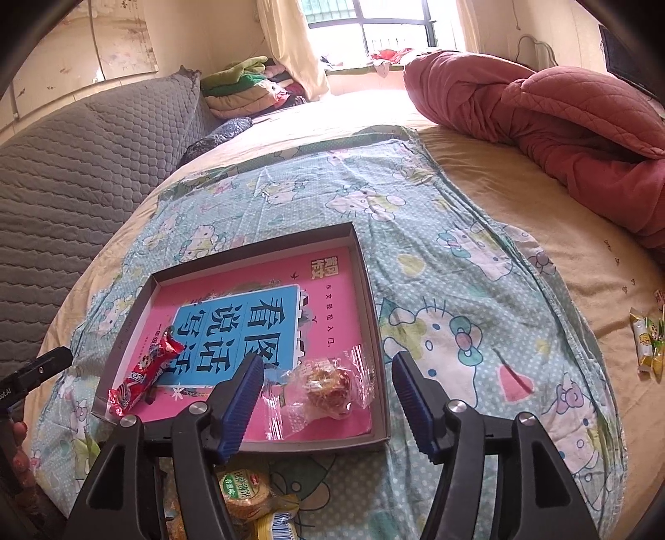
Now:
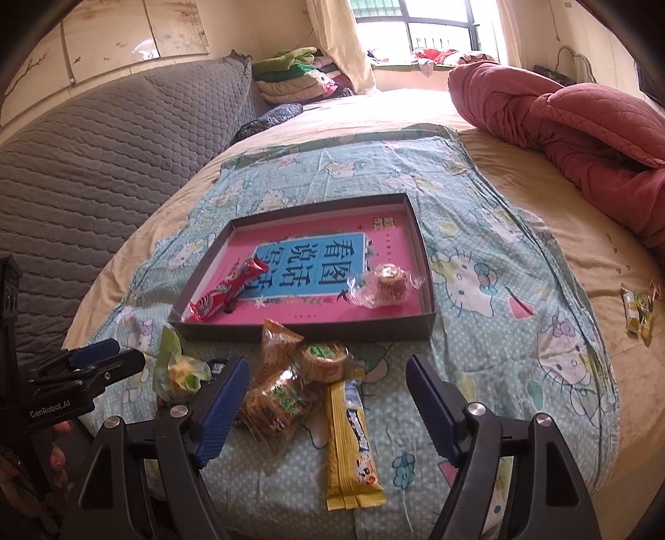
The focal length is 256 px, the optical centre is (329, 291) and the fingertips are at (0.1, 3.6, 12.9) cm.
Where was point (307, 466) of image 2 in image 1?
out of view
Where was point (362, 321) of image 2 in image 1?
[286, 452]
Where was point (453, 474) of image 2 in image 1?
out of view
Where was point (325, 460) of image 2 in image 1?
out of view
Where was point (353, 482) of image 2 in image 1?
out of view
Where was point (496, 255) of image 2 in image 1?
[479, 300]
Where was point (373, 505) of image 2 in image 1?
out of view
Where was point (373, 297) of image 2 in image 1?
[303, 407]
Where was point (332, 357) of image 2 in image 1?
[249, 497]
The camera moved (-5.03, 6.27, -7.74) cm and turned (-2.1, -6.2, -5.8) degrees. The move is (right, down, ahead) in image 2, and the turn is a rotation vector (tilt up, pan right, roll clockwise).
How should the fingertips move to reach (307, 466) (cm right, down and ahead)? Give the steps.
Match in image 1: out of view, so can't triangulate
Depth by eye: about 16.5 cm
Right of the camera: about -1.7 cm
Down from the camera: about 13.7 cm
Offset = (right, down, depth) - fingertips = (-1.7, 13.7, 16.5) - (0.1, 3.6, 12.9) = (-1.8, 10.1, 3.6) cm
If I closed now, would that point be between the fingertips? no
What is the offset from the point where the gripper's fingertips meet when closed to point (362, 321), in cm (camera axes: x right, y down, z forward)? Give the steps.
Match in image 1: (286, 452)
Lens distortion: too large to triangulate
Depth by eye: about 21.3 cm
Right of the camera = (x - centre x) * depth / focal length = (362 - 329) * 21.3 / 256 = 2.7 cm
Down from the camera = (y - centre y) * depth / focal length = (321 - 291) * 21.3 / 256 = 2.5 cm
Offset = (right, down, depth) - fingertips = (2.7, 2.5, 21.3) - (0.1, 3.6, 12.9) = (2.6, -1.1, 8.4) cm
If I closed now, would that point be between the fingertips? no
